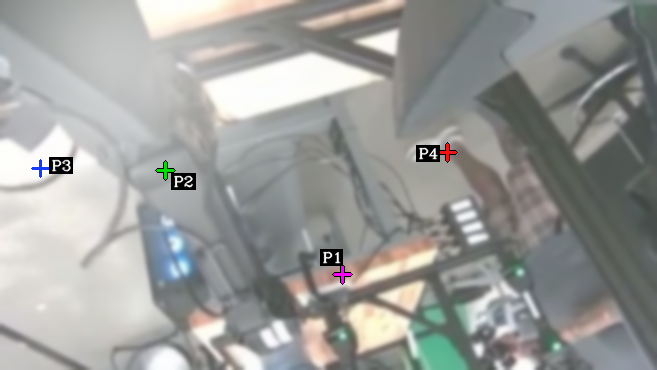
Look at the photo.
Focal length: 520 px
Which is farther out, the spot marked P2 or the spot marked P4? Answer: The spot marked P4.
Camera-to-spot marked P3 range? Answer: 75 cm.
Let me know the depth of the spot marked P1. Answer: 156 cm.
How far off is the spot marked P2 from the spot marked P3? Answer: 39 cm.
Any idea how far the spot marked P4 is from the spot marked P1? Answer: 133 cm.
